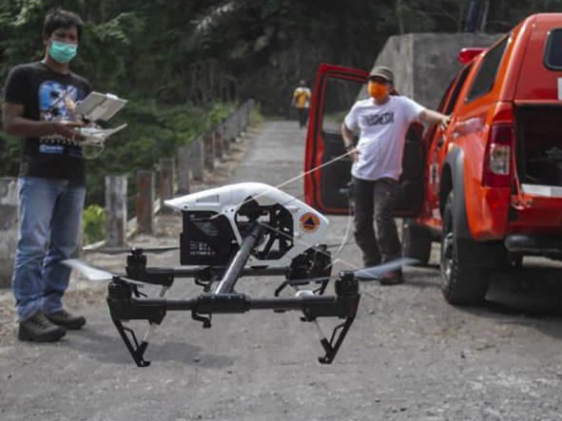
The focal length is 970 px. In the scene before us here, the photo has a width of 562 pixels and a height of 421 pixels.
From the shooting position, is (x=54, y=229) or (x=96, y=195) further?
(x=96, y=195)

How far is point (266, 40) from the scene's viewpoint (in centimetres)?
4558

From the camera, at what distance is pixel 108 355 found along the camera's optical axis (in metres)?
6.00

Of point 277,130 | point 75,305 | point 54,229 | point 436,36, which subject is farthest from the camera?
point 277,130

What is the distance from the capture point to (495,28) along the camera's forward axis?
37.5m

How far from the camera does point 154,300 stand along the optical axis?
2481 mm

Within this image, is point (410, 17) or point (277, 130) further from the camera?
point (410, 17)

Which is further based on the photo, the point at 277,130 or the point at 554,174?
the point at 277,130

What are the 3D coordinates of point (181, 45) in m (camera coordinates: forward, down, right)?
(46.57, -7.90, -4.77)

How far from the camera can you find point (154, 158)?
29.3 metres

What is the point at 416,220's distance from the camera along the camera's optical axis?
9.37 meters

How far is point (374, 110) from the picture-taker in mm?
7989

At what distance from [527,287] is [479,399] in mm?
3969

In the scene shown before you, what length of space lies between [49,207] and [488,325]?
3170 mm

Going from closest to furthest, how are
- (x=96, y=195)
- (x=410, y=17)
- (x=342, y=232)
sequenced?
(x=342, y=232) < (x=96, y=195) < (x=410, y=17)

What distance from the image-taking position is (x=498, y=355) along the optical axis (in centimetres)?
602

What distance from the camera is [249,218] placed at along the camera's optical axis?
285cm

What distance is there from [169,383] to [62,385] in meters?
0.59

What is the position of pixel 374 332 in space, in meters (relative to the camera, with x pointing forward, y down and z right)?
(6.74, 0.85, 0.65)

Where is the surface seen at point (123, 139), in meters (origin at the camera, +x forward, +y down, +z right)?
(30.79, -2.25, -4.98)

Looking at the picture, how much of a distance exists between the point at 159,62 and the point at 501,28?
18195 mm

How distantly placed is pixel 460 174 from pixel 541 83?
0.96m

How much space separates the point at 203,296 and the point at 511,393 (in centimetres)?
314
